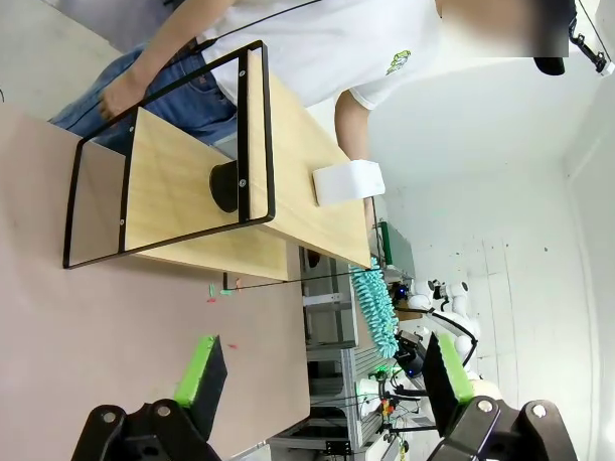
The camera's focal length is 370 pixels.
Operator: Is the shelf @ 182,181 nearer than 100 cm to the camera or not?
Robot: yes
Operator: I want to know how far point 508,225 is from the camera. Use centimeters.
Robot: ~327.2 cm
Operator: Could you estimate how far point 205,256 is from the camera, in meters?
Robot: ~0.529 m
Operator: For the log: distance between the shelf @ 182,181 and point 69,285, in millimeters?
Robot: ~234 mm
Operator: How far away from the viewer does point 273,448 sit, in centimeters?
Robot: ~227.9 cm
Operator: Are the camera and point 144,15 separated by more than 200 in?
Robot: no
